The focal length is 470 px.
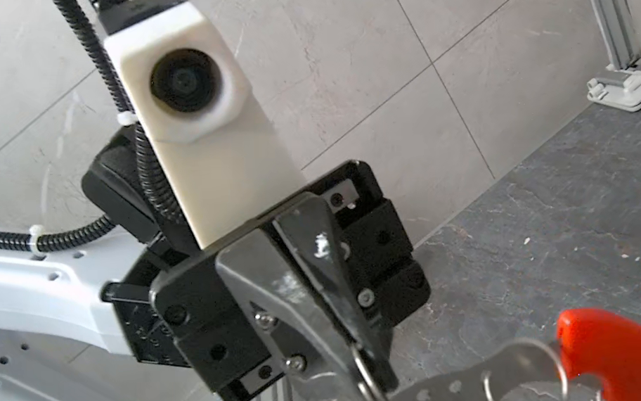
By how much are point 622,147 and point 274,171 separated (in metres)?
0.550

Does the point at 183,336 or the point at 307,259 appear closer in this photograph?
the point at 307,259

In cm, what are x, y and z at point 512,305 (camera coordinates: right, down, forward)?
(22.0, 11.3, 50.2)

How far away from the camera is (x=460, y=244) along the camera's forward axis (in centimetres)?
64.5

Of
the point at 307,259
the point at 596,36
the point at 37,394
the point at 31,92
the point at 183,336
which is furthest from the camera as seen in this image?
the point at 596,36

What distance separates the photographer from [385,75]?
0.713 m

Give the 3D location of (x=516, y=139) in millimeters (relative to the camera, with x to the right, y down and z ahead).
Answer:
(336, -97, 765)

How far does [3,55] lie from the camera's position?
2.175 feet

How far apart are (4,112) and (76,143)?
0.254 feet

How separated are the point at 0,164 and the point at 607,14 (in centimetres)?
87.5

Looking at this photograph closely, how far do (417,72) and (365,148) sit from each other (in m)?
0.134

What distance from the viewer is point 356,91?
0.716m

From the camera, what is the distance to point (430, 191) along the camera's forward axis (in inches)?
30.63

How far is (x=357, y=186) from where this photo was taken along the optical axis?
8.50 inches

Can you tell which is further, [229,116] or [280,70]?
[280,70]

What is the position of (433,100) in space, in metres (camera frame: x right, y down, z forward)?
(0.179, -0.145, 0.731)

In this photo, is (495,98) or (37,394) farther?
(495,98)

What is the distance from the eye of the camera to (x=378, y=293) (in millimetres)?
208

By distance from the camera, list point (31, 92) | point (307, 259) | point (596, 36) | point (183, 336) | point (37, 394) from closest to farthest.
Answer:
point (307, 259)
point (183, 336)
point (37, 394)
point (31, 92)
point (596, 36)

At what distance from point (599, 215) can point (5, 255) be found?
54.4cm

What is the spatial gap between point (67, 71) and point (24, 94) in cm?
5.7

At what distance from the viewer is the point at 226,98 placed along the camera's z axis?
17.0 cm

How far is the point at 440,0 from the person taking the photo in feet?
2.251
